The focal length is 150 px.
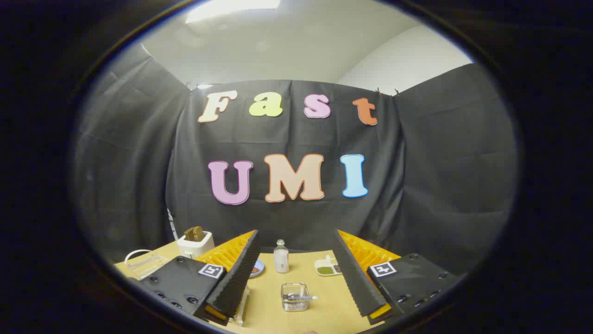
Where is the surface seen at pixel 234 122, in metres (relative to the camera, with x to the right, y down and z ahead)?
(-0.455, -0.409, 0.943)

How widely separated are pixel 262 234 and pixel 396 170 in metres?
1.051

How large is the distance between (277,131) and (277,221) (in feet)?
2.172

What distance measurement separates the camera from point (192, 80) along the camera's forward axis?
1.627 meters

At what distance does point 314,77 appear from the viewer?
2278mm

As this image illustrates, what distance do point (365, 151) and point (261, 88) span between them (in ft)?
3.238

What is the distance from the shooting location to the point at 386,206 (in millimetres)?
902

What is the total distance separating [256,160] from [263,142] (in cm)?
14.3

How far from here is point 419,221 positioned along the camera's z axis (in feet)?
2.444

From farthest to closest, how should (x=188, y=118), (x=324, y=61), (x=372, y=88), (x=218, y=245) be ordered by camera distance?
(x=324, y=61)
(x=372, y=88)
(x=188, y=118)
(x=218, y=245)

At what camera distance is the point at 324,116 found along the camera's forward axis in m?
1.017

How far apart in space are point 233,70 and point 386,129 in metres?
2.478

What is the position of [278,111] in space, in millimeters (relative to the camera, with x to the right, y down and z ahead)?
(-145, -506, 993)

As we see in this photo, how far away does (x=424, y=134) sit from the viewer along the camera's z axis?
30.89 inches

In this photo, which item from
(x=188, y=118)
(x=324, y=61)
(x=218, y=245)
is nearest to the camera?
(x=218, y=245)

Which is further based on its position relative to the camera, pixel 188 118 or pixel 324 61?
pixel 324 61

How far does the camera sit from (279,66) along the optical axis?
74.74 inches

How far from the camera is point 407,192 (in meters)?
0.901

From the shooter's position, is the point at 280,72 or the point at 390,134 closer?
the point at 390,134

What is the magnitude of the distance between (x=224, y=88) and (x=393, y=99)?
5.066 ft

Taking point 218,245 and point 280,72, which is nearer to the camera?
point 218,245

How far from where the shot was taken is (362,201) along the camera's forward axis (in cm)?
90.8

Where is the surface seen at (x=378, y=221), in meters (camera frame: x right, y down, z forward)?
(0.544, 0.377, 0.894)
